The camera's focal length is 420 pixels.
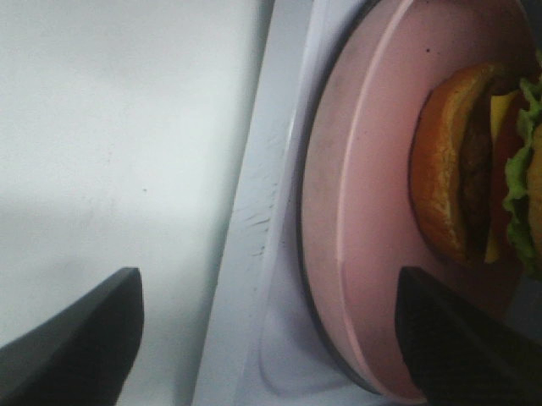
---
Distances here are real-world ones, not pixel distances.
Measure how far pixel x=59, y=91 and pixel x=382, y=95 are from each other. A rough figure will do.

15 cm

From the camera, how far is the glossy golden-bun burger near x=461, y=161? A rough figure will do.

22 cm

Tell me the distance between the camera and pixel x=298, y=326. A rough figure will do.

20 cm

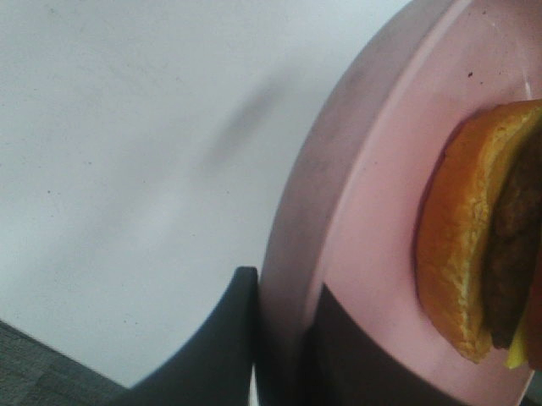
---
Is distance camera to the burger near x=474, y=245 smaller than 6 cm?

nope

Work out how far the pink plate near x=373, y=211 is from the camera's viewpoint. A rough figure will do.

14 cm

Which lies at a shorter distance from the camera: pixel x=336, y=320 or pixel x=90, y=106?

pixel x=336, y=320

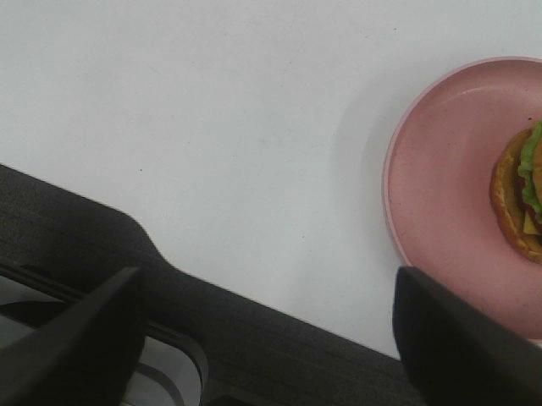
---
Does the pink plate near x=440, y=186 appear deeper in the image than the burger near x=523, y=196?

yep

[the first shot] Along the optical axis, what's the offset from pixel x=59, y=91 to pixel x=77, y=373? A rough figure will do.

-8 cm

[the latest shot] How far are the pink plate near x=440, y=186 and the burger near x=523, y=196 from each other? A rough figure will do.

6 cm

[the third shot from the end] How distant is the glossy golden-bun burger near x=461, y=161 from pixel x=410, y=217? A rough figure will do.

4 cm

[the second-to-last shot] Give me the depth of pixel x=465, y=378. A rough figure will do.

18 cm

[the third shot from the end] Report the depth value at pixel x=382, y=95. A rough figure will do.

22 cm

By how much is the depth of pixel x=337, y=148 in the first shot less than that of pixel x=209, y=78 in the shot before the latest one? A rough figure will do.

10 cm

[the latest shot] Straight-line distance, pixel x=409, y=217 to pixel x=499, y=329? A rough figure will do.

23 cm

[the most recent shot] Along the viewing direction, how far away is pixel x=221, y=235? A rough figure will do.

32 cm

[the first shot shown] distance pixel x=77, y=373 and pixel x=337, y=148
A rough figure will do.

10 cm

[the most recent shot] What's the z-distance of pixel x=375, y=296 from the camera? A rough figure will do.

31 cm

